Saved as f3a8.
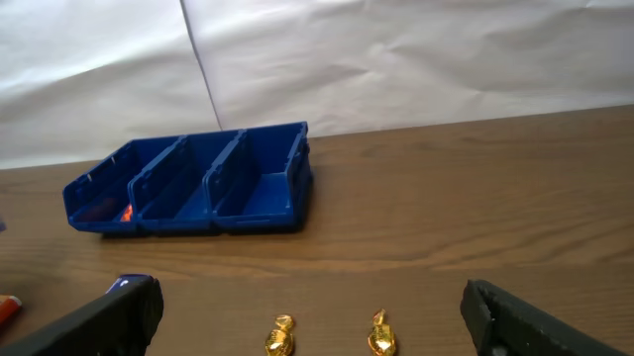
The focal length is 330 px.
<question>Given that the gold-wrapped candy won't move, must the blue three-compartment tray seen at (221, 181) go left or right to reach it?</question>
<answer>Right</answer>
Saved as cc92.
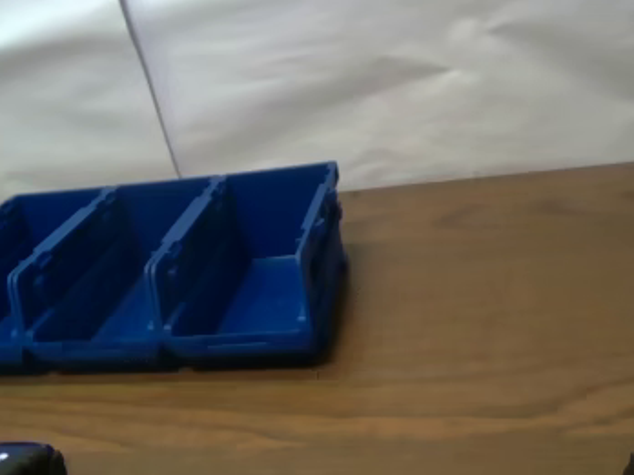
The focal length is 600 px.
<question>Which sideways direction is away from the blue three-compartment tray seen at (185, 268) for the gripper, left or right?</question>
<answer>Right</answer>
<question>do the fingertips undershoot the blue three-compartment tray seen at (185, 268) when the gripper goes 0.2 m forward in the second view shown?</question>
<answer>Yep</answer>
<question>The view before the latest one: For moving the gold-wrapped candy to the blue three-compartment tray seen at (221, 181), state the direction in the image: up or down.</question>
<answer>Up</answer>
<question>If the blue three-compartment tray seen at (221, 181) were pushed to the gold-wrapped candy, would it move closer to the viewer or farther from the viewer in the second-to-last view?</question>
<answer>Closer</answer>
